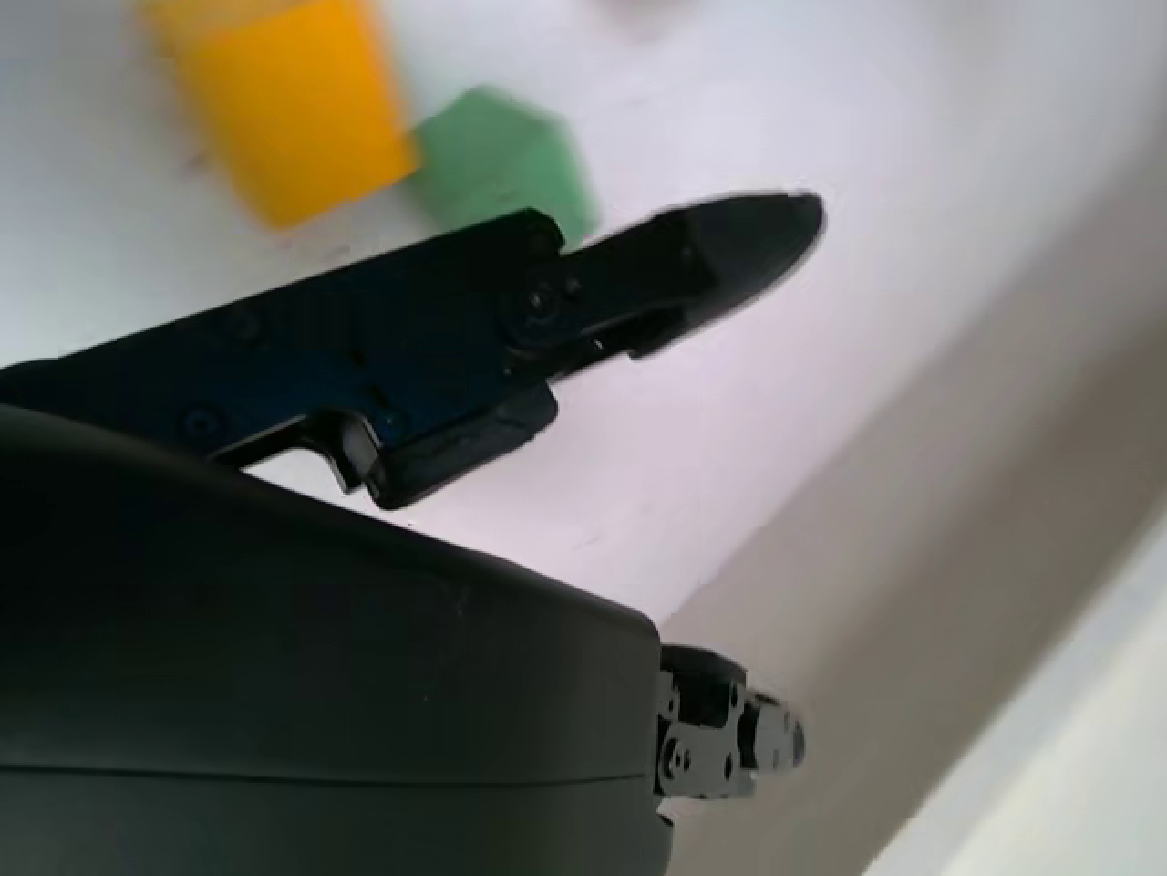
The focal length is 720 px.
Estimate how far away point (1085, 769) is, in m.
0.661
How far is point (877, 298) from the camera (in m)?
0.617
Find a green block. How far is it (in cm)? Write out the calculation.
Location: (496, 154)
Endpoints: (422, 152), (585, 175)
Apparent span = sqrt((585 - 422)**2 + (175 - 152)**2) = 165 px
Physical span ~ 5.7 cm
Depth = focal length * physical span / apparent span = 720 * 5.7 / 165 = 24.9 cm
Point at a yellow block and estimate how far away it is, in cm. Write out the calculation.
Location: (285, 77)
Endpoints: (202, 120), (381, 45)
Apparent span = sqrt((381 - 202)**2 + (120 - 45)**2) = 194 px
Physical span ~ 4.8 cm
Depth = focal length * physical span / apparent span = 720 * 4.8 / 194 = 17.8 cm
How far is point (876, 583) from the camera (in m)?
0.749
